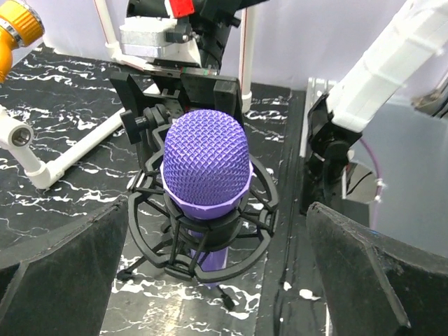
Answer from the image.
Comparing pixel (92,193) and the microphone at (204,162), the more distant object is pixel (92,193).
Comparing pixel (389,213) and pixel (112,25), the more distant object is pixel (112,25).
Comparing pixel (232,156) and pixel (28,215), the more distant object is pixel (28,215).
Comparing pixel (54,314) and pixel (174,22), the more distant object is pixel (174,22).
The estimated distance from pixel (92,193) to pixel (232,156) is 456mm.
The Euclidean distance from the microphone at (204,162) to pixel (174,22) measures 174mm.
